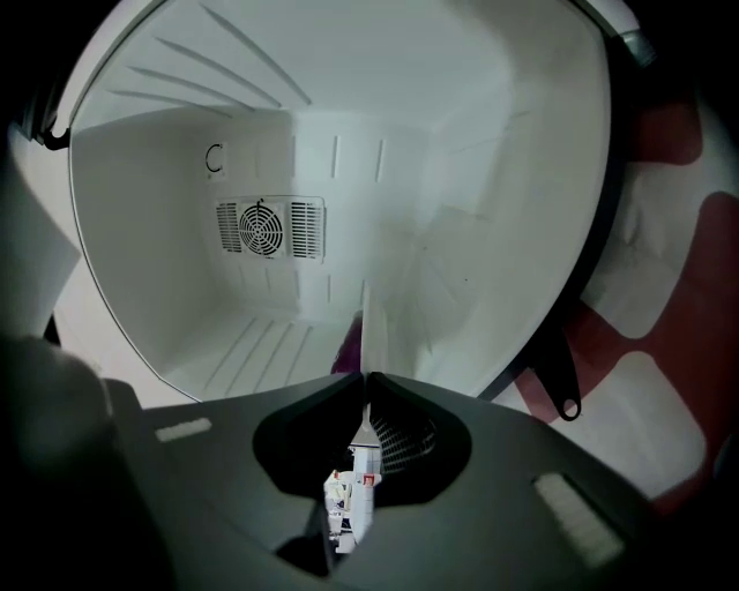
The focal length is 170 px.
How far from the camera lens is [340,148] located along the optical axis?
19.0 cm

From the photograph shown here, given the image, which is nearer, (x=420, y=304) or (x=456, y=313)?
(x=456, y=313)

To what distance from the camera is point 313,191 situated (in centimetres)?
22.2

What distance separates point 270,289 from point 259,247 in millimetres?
86

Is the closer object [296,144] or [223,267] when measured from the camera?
[296,144]

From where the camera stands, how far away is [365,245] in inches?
10.40

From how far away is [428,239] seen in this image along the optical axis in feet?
0.69

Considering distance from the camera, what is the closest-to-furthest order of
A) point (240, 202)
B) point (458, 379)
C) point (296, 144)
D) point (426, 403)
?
point (426, 403), point (458, 379), point (296, 144), point (240, 202)

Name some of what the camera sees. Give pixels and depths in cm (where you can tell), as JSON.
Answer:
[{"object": "eggplant", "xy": [348, 348]}, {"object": "fan grille", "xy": [263, 227], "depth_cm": 24.4}, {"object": "plate", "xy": [364, 324]}]

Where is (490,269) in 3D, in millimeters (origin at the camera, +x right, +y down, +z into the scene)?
(80, -16, 104)

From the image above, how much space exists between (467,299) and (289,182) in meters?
0.27

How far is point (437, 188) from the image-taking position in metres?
0.19

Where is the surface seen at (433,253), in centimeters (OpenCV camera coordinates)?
(7.3, -4.7, 19.6)

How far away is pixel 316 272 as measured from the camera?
0.29 m

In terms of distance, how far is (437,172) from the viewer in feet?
0.61

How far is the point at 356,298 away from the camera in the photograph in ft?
1.03

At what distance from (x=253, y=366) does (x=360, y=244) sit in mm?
260

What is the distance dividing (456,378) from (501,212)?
128 mm
